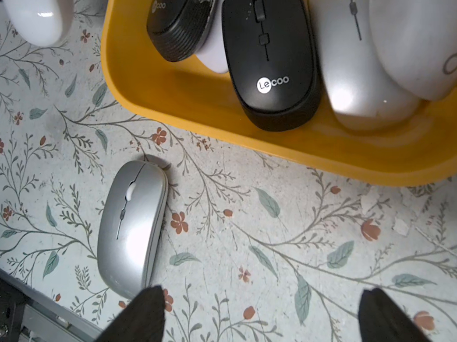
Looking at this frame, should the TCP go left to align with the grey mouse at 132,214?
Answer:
yes
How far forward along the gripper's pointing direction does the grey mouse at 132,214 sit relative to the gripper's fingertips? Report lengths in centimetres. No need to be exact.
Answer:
13 centimetres
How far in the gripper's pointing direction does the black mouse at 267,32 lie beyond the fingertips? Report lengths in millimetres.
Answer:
135 millimetres
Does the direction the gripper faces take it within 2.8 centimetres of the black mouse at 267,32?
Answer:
no
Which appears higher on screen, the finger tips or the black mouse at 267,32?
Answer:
the black mouse at 267,32
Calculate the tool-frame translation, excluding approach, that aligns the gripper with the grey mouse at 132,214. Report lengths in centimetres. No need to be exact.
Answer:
left by 11 centimetres, then down by 8 centimetres
